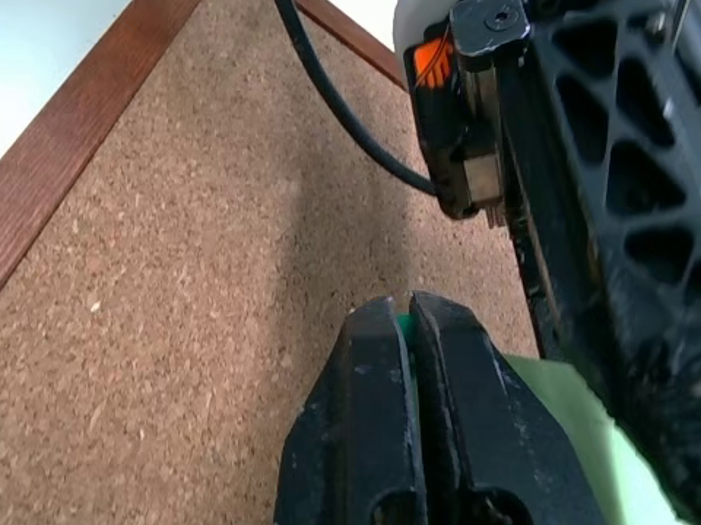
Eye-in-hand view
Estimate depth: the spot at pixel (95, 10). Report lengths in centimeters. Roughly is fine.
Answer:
~19 cm
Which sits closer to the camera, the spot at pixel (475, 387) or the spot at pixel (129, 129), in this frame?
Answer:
The spot at pixel (475, 387)
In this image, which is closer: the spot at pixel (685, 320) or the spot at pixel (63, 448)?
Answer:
The spot at pixel (685, 320)
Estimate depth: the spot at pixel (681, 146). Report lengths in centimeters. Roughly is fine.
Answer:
~8 cm
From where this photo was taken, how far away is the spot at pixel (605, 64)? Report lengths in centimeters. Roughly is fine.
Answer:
~10 cm
